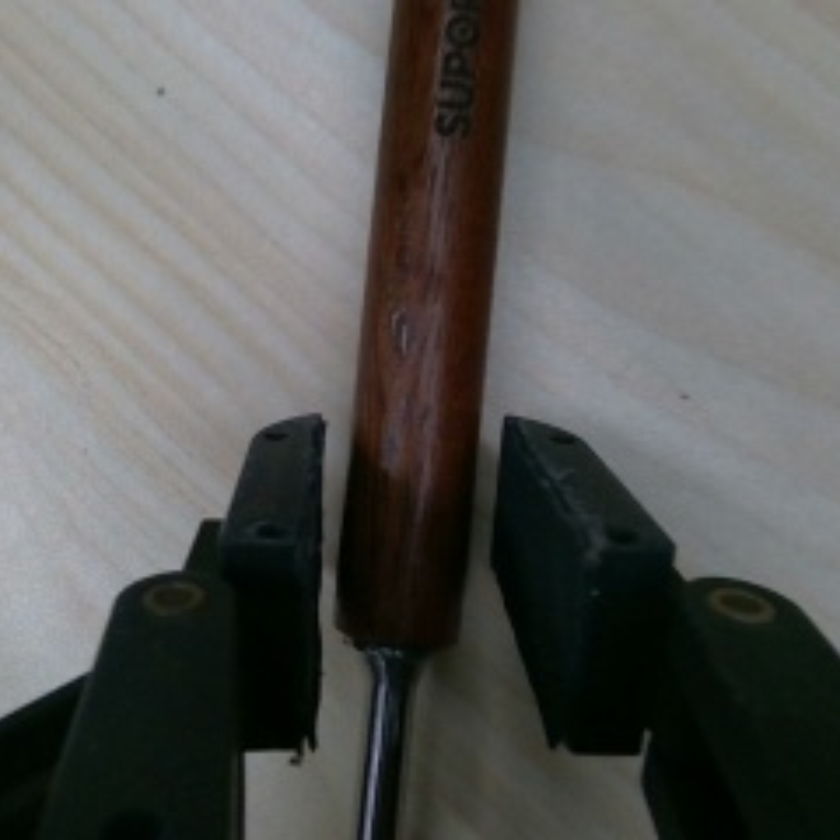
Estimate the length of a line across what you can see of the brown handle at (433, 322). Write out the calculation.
Real span ≈ 1.5 cm
Endpoints: (365, 316), (487, 328)
Span in the image = √((487 - 365)² + (328 - 316)²) = 123 px
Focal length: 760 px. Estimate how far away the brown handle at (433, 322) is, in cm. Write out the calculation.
Distance from the camera = focal length × real span / span in the image = 760 × 1.5 / 123 = 9.3 cm
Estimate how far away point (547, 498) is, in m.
0.078
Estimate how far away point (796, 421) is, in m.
0.117
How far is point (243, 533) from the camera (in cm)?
7.2
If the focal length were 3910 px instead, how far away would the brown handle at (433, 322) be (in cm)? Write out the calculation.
Distance from the camera = focal length × real span / span in the image = 3910 × 1.5 / 123 = 47.7 cm
